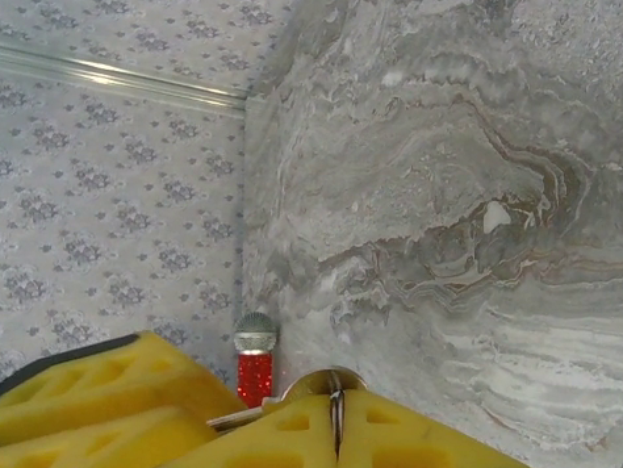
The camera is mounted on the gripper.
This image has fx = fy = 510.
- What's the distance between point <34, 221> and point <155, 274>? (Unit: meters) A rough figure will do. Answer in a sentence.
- A string stretched from point <34, 221> to point <155, 274> would measure 0.18m.
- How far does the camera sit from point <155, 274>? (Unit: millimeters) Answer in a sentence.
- From where the picture was taken, point <155, 274> is about 784mm away.
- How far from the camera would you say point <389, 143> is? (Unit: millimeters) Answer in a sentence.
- The distance between the lens and point <389, 143> is 413mm.
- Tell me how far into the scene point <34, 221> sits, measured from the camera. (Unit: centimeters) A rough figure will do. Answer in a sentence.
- Relative to the camera, point <34, 221> sits at a depth of 74cm.
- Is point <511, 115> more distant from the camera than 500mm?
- No.
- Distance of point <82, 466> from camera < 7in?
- Yes.
